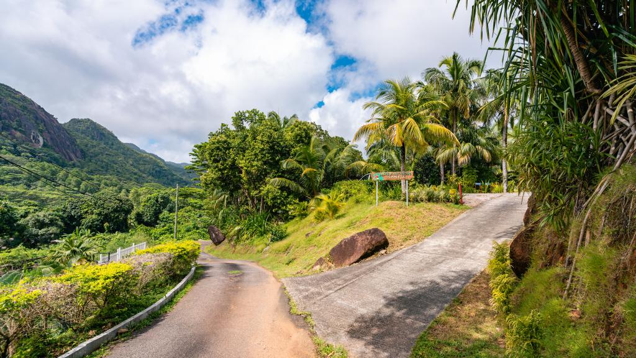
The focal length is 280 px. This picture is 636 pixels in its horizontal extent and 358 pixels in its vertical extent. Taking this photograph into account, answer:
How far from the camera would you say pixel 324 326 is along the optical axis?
516cm

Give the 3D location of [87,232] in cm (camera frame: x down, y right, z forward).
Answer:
(223, -956, 1164)

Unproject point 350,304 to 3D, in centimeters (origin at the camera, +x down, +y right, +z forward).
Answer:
(267, 69, 595)

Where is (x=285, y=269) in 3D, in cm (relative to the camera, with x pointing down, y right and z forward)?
(362, -131, 1122)

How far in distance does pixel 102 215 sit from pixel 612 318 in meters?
47.0

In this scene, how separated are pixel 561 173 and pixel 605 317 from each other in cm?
199

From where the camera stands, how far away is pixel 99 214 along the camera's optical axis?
37250mm

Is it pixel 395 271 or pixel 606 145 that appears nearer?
pixel 606 145

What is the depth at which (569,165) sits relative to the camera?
3506 millimetres

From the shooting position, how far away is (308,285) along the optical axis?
7746mm

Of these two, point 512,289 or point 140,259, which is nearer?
point 512,289

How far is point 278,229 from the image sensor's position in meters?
18.2

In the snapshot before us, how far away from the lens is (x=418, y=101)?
1437 centimetres

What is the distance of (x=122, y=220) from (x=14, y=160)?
124 feet

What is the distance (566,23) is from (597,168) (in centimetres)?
191

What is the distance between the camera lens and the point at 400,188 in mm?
15484

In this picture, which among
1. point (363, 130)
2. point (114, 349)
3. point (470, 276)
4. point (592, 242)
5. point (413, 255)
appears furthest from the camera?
point (363, 130)

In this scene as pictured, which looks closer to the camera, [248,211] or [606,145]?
[606,145]

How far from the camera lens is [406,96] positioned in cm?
1341

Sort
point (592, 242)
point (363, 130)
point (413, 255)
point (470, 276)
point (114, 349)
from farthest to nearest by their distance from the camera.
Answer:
point (363, 130), point (413, 255), point (470, 276), point (114, 349), point (592, 242)

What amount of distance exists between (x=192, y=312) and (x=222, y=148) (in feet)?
53.7

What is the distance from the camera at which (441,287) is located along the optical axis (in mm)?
6172

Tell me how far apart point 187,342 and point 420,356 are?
3.69 m
